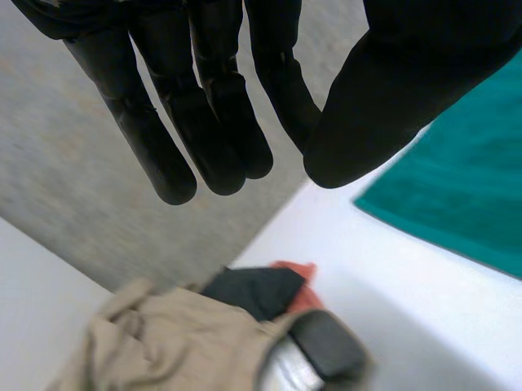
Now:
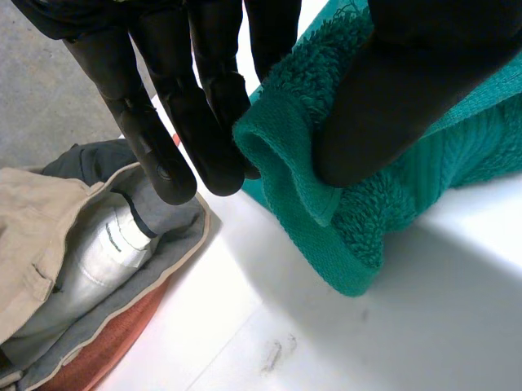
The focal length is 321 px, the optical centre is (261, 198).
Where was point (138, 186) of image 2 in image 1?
[305, 327]
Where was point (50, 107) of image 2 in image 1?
[197, 227]
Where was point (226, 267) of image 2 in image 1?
out of view
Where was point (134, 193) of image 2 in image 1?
[300, 332]
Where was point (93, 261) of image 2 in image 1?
out of view
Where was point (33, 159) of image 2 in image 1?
[179, 269]
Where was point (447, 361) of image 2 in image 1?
out of view
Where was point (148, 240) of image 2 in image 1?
[321, 382]
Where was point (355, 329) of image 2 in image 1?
out of view
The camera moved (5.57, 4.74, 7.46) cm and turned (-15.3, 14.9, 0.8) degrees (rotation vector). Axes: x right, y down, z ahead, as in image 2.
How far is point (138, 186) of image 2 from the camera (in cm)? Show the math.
Same point in image 1: (305, 327)
Lens distortion: small
Corrected for the turn = (305, 327) rotated by (15.3, -14.9, -0.8) degrees = (222, 235)
Parallax in x = 222 - 138 = 84 px
Pixels from centre = 222 - 261 = -39 px
Depth = (focal length * move right - pixels from centre * move ahead) / parallax = (321 * 5.57 - (-39) * 7.46) / 84 = (1787.97 - (-290.94)) / 84 = 2078.91 / 84 = 24.7 cm
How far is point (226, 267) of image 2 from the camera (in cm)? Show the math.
Same point in image 1: out of view, so can't triangulate
Estimated depth ≈ 22.6 cm
